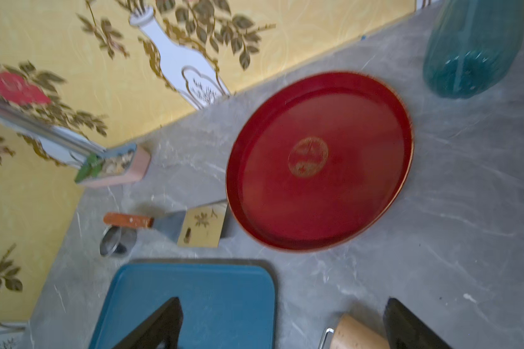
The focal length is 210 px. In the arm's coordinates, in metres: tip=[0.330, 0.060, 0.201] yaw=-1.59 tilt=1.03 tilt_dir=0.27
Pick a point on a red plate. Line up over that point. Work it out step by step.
Red plate: at (318, 160)
Going straight down, the gripper lands at: (350, 312)
Offset right in the picture: about -0.017 m
Offset up in the picture: about 0.205 m
Picture right, in the arm's axes = (cos(yaw), sin(yaw)) = (cos(-1.59), sin(-1.59)) = (-0.019, -1.000)
Picture up, in the arm's axes = (-sin(yaw), cos(yaw)) = (1.000, -0.019)
Move = offset right * picture right + offset up * picture up = -0.017 * (-0.019, -1.000) + 0.205 * (1.000, -0.019) = (0.205, 0.013) m
New position = tip + move = (0.330, 0.060) + (0.205, 0.013) = (0.535, 0.073) m
Distance to move = sqrt(0.205^2 + 0.013^2) = 0.205 m
Lined up before moving (within 0.02 m)? 0.205 >= 0.02, so no
